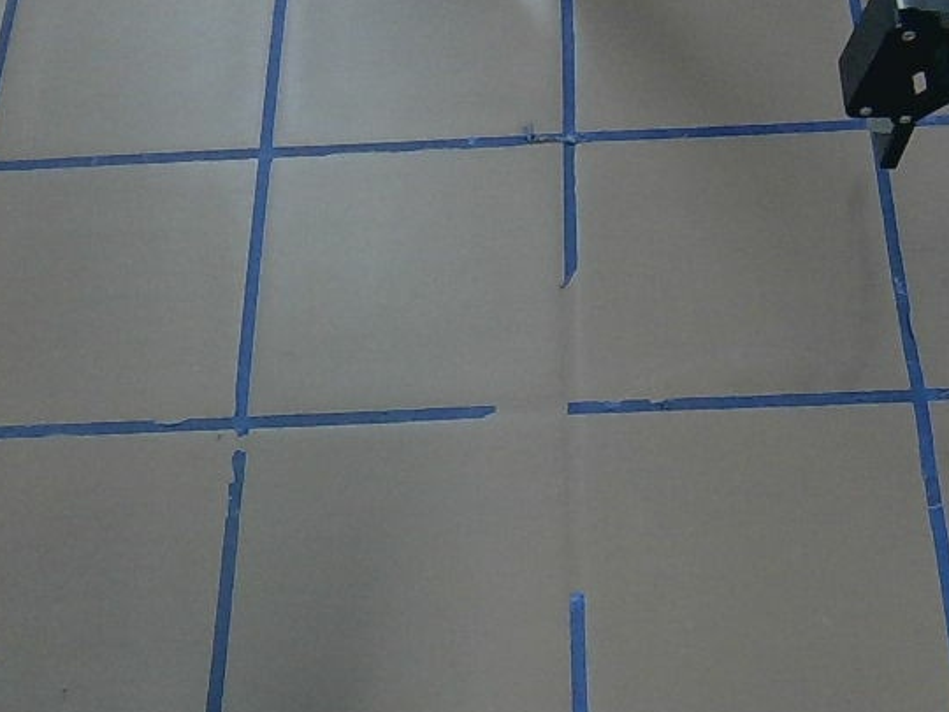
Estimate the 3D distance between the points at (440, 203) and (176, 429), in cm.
26.6
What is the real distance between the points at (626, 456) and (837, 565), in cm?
16.2
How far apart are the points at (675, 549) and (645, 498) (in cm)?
4.3
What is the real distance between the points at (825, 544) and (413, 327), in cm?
33.7
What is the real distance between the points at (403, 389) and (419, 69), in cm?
29.9
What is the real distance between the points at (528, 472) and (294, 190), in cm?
31.3
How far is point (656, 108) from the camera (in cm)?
98.8
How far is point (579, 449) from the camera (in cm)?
86.9
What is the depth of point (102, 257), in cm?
95.9
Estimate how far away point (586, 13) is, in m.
1.036
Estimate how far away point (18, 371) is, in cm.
92.3
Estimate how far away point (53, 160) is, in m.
1.002
